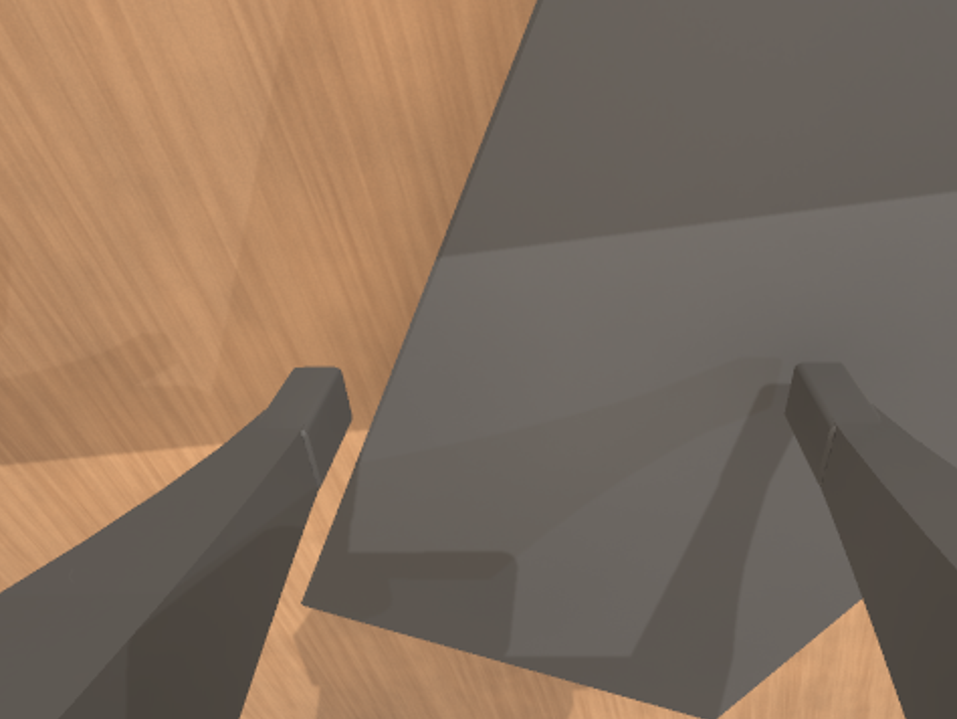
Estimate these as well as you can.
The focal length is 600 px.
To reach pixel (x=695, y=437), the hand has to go right.
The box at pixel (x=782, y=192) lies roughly 5 cm from the fingertips.
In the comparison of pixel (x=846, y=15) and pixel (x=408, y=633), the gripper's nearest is pixel (x=846, y=15).
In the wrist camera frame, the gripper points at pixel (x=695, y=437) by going down.
